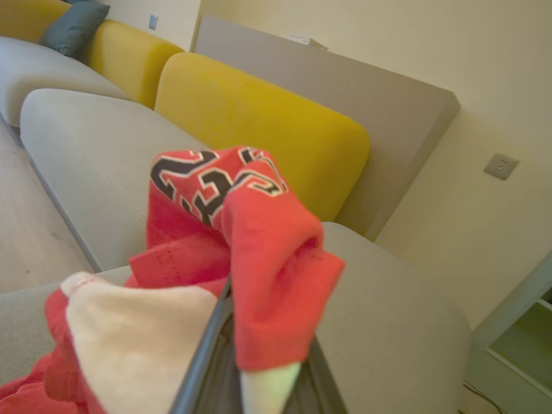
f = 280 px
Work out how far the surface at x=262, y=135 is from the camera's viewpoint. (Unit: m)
1.106 metres

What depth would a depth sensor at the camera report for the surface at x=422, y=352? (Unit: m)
0.505 metres

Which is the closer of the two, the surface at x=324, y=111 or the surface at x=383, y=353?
the surface at x=383, y=353

